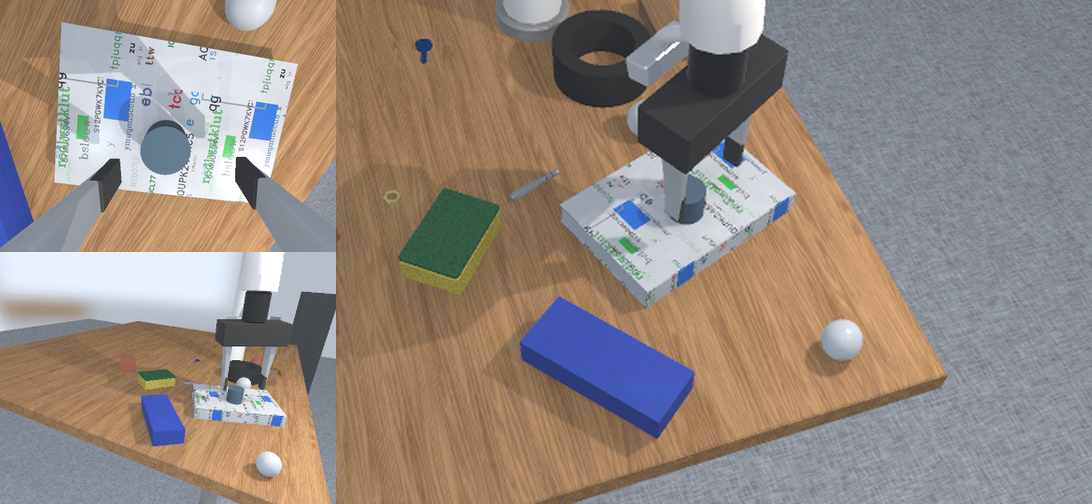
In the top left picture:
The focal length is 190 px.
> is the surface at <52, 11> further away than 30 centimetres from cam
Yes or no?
No
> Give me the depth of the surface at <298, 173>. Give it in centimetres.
21.2 centimetres
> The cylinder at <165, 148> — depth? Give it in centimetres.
14.3 centimetres
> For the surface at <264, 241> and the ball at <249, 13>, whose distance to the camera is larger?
The surface at <264, 241>
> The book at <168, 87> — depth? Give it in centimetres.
16.9 centimetres
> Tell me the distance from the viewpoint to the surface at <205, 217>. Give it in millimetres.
222 millimetres
